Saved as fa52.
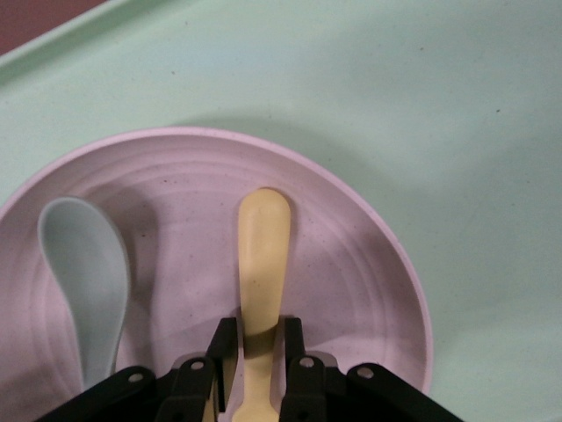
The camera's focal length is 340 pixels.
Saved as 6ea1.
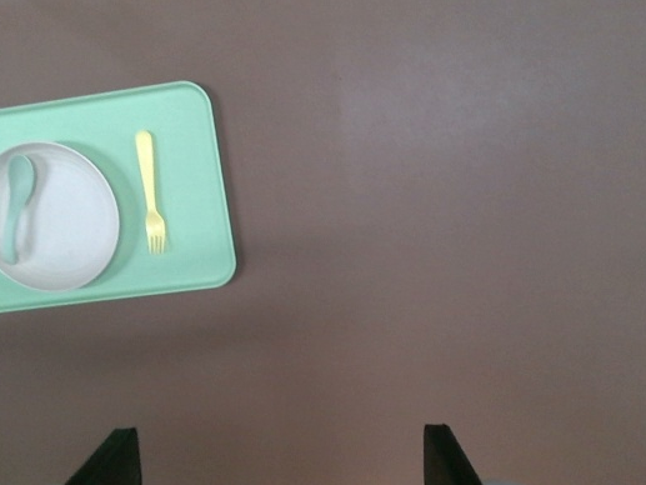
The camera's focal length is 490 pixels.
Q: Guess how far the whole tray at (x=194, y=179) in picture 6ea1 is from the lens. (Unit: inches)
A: about 24.7 in
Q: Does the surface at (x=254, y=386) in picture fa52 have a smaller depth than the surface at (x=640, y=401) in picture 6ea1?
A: yes
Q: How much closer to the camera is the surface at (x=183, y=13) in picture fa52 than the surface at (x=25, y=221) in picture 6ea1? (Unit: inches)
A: 19.9 in
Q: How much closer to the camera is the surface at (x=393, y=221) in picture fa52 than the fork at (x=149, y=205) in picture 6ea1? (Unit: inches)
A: 18.9 in
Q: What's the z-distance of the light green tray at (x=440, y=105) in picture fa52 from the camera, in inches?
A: about 5.6 in
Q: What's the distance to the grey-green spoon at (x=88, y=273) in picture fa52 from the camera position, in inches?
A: about 6.0 in
